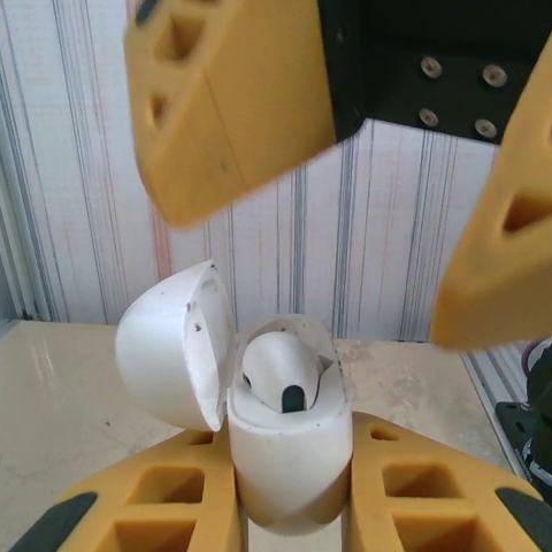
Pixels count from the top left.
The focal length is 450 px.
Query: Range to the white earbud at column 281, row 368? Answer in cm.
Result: About 7.1 centimetres.
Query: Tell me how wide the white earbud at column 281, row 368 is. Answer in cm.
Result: About 1.3 centimetres.
